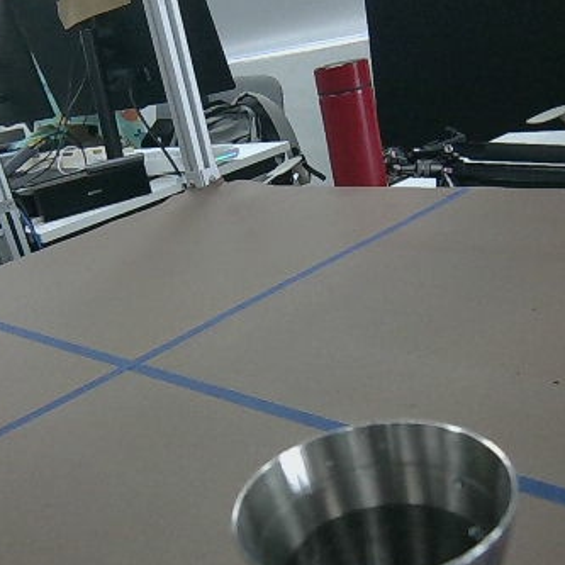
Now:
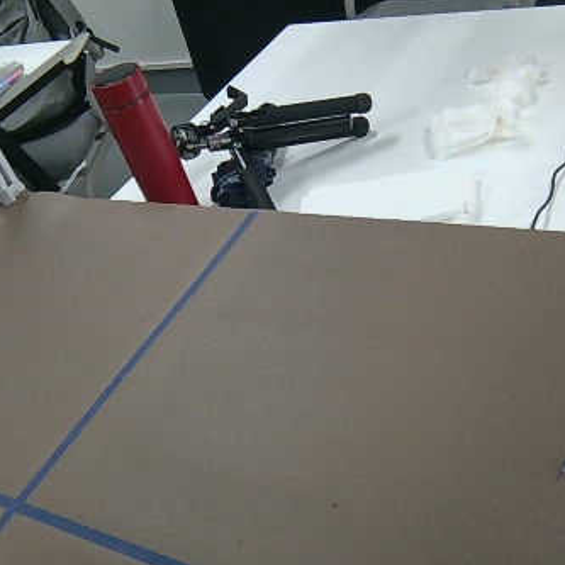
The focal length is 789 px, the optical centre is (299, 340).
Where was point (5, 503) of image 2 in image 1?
[120, 363]
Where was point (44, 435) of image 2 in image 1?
[183, 319]
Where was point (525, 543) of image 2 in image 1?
out of view
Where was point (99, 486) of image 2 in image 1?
[235, 355]
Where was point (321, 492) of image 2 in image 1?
[535, 372]
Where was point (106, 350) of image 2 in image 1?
[273, 268]
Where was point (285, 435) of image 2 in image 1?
[487, 328]
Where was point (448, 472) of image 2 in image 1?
out of view
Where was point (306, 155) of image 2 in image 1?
hidden
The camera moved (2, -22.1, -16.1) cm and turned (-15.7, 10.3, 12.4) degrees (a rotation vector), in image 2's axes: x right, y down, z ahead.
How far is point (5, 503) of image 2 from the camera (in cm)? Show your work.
Match in image 1: (120, 363)
Lens distortion: small
With the camera's turn undone = (120, 363) rotated by (15.7, -10.3, -12.4) degrees = (-58, 197)
Shift in y = 197 - 503 = -306 px
Pixels from centre = 197 - 340 = -143 px
Depth = (focal length · move down - pixels from centre · move ahead) / shift = (789 · (-22.1) - (-143) · (-16.1)) / (-306) = (-17436.9 - 2302.3) / (-306) = -19739.2 / (-306) = 64.5 cm
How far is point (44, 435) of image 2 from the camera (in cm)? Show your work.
Match in image 1: (183, 319)
Lens distortion: small
With the camera's turn undone = (183, 319) rotated by (15.7, -10.3, -12.4) degrees = (-2, 135)
Shift in y = 135 - 435 = -300 px
Pixels from centre = 135 - 340 = -205 px
Depth = (focal length · move down - pixels from centre · move ahead) / shift = (789 · (-22.1) - (-205) · (-16.1)) / (-300) = (-17436.9 - 3300.5) / (-300) = -20737.4 / (-300) = 69.1 cm
